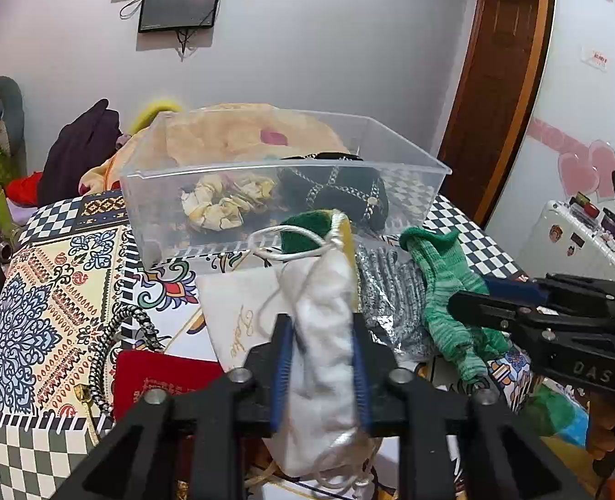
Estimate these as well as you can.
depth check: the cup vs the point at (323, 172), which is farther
cup not visible
The yellow scrunchie is how far from the camera, in cm? Number only.
17.6
Find the distance between the point at (546, 229) and the camera. Give it in cm. Number only.
65.1
Guess how far the red pouch is from the lens. Give it in cm. Number only.
10.9
Is a white drawstring pouch visible?
yes
Of the black chained bag and the point at (418, 72), which is a longer way from the camera?
point at (418, 72)
How far back from the lens is the point at (234, 214), in cm? Number only.
18.7
